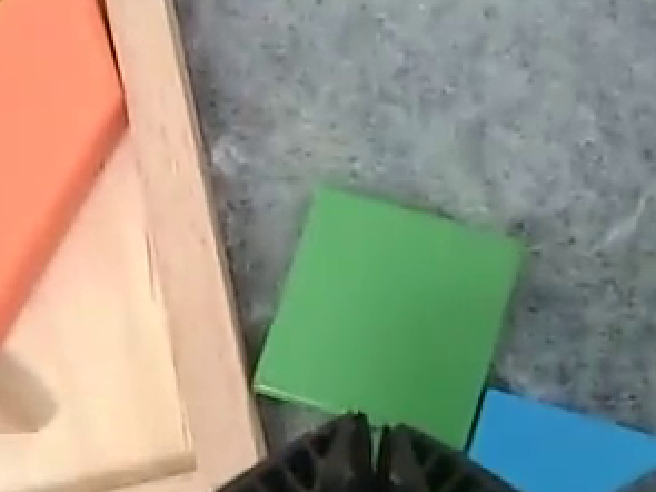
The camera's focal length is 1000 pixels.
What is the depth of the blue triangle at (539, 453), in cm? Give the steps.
Actual size ≈ 2.6 cm
Edges: (475, 432), (631, 484)
Size in pixels = √((631 - 475)² + (484 - 432)²) = 164 px
Distance = focal length × actual size / size in pixels = 1000 × 2.6 / 164 = 15.9 cm
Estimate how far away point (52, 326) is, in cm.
16.6
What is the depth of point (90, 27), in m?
0.166
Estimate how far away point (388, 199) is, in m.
0.173
